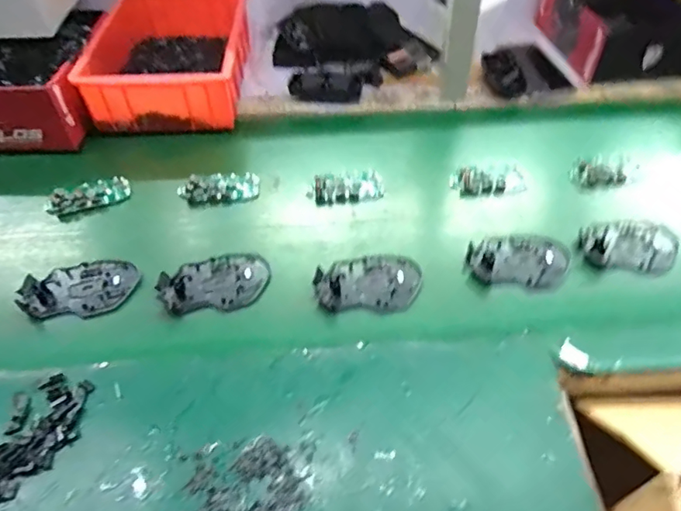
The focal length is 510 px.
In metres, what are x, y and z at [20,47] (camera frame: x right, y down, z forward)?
(-0.456, -0.296, 0.779)

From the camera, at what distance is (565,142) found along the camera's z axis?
77.4 cm

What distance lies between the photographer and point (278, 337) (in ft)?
1.72

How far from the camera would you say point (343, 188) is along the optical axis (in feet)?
2.18

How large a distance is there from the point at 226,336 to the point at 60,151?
0.41 m

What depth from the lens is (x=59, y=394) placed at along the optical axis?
47.9cm

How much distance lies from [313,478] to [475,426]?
0.500 feet

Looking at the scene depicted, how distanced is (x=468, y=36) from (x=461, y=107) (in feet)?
0.36

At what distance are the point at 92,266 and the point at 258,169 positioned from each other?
26.5 cm

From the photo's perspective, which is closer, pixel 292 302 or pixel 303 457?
pixel 303 457

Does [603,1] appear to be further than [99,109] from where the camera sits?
Yes

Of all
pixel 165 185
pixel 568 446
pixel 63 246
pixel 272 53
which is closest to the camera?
pixel 568 446

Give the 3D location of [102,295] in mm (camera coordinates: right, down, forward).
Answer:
(-254, 43, 565)

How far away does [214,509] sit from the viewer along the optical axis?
412mm

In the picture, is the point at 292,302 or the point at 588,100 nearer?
the point at 292,302

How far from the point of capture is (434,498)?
418mm

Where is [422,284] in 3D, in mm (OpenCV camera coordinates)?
(91, 33, 563)

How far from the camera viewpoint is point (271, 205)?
67.4 cm

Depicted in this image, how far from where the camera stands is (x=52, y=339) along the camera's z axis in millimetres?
536

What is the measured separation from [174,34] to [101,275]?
1.617ft

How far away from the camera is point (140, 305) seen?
553 millimetres

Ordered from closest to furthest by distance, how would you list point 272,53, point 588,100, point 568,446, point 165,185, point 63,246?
point 568,446 → point 63,246 → point 165,185 → point 588,100 → point 272,53

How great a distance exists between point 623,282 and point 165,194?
1.843 feet
